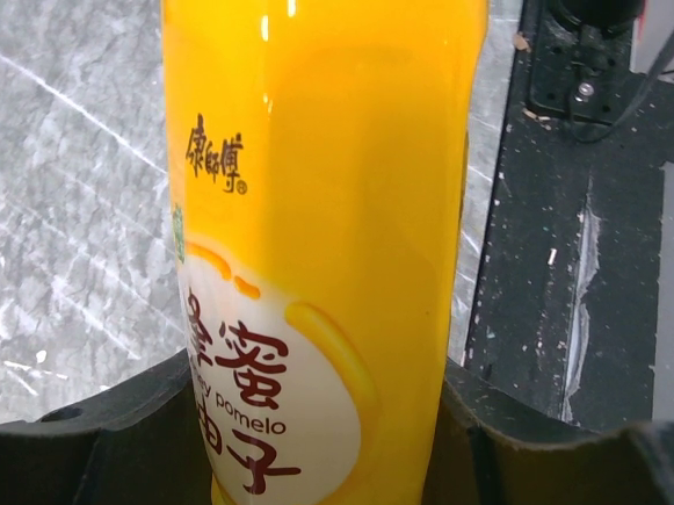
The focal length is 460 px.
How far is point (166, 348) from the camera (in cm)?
28.0
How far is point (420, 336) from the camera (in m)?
0.07
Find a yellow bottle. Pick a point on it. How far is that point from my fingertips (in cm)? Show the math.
Where the fingertips would meet: at (322, 335), depth ≈ 14.9 cm
Yellow bottle: at (317, 113), depth ≈ 5.4 cm
Ahead = object depth − fingertip depth = 5.4 − 14.9 = -9.5 cm
Right of the fingertips ≈ 0.3 cm
Down from the fingertips ≈ -3.8 cm
Total distance = √(ahead² + right² + down²) = √((-9.5)² + 0.3² + (-3.8)²) = 10.2 cm
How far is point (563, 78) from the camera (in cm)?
32.7
